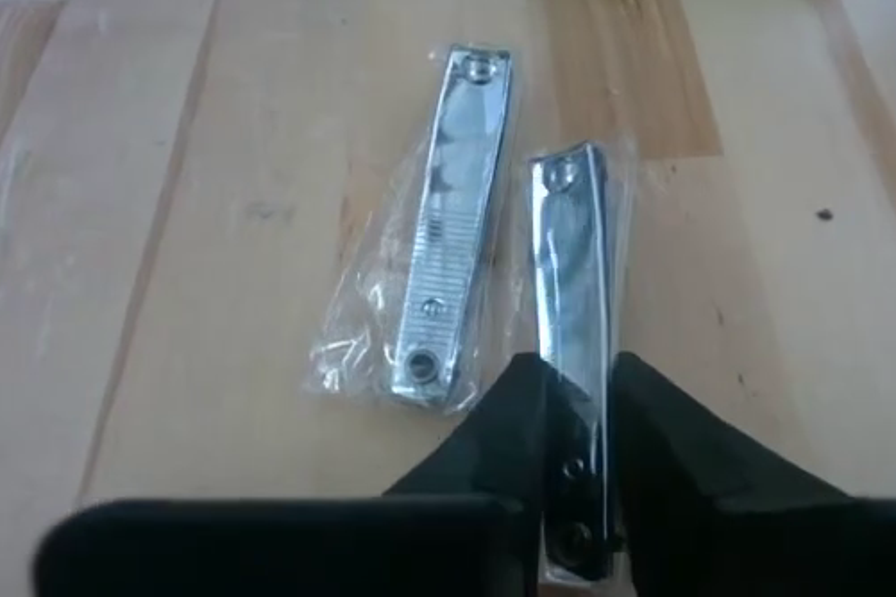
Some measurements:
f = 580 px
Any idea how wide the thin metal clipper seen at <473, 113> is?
15 mm.
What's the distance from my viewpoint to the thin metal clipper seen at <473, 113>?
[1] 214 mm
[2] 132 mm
2
